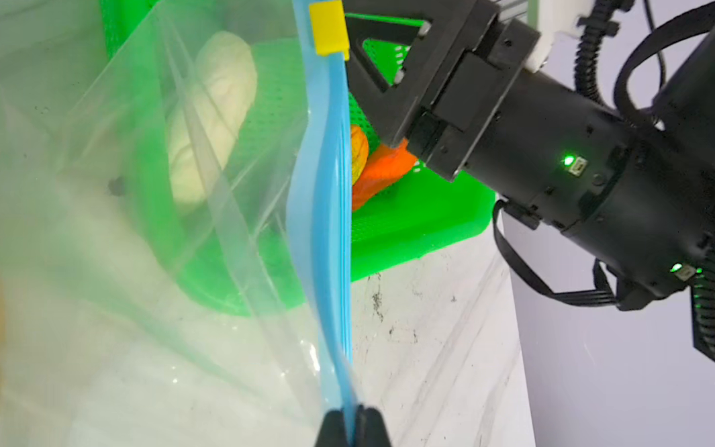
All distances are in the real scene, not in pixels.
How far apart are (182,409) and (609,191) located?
0.860 feet

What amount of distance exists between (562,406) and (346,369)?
2.590 ft

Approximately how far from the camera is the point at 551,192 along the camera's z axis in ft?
0.649

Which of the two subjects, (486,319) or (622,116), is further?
(486,319)

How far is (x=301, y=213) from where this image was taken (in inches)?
3.93

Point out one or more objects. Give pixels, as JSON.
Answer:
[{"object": "clear crinkly plastic zip-top bag", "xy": [141, 341]}]

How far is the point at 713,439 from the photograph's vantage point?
25.38 inches

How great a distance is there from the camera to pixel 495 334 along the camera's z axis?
2.162 feet

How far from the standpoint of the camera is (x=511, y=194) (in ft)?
0.679

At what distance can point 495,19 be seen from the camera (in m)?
0.180

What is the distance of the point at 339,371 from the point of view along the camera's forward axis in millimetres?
94

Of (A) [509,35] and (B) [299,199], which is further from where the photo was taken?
(A) [509,35]

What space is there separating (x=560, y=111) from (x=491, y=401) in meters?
0.516

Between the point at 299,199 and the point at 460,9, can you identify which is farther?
the point at 460,9

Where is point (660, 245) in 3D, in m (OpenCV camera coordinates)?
(0.123, 0.008, 0.187)

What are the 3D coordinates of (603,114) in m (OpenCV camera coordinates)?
(0.107, -0.045, 0.193)

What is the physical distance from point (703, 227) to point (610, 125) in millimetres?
50

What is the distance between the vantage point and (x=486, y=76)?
177 mm
